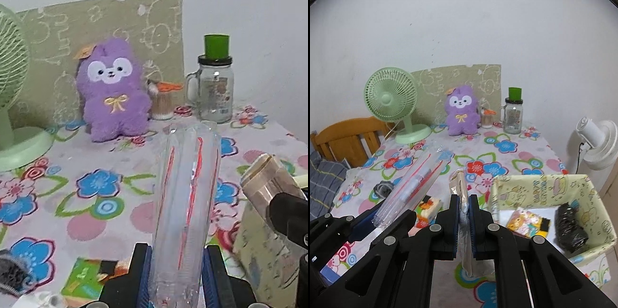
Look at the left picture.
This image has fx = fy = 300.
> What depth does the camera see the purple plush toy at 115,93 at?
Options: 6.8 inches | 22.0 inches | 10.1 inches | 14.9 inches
22.0 inches
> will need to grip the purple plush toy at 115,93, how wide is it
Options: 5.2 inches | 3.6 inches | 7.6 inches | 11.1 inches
5.2 inches
